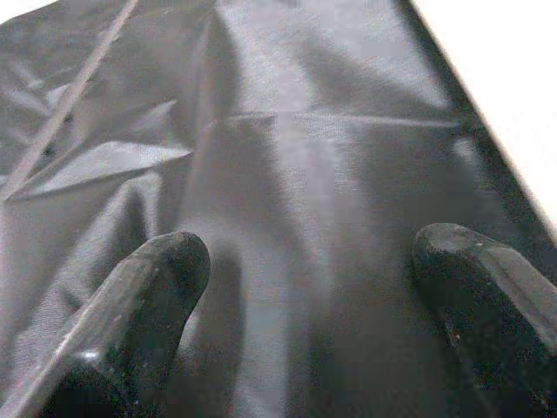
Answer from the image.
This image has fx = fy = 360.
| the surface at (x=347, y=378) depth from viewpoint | 89 mm. |
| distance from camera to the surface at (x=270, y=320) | 102 mm. |
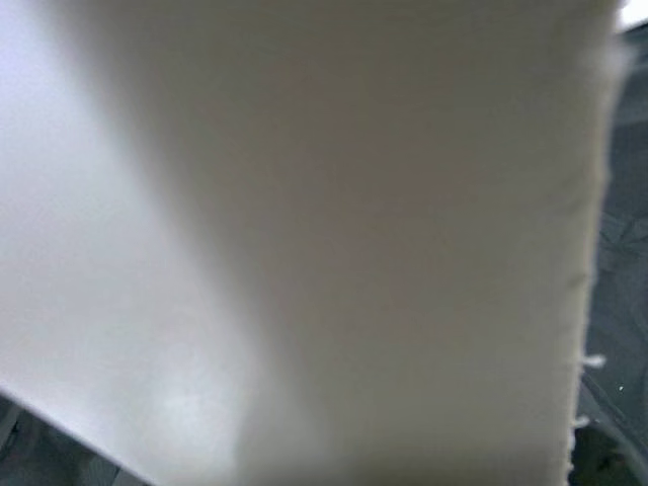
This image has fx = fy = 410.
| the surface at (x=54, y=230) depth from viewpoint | 64 mm. |
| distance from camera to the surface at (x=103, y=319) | 70 mm. |
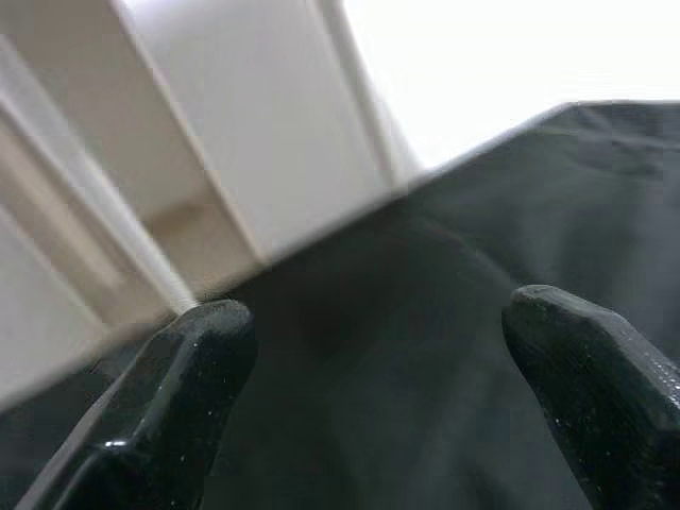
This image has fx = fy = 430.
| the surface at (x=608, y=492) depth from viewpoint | 66 mm. |
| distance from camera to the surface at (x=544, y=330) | 83 mm. |
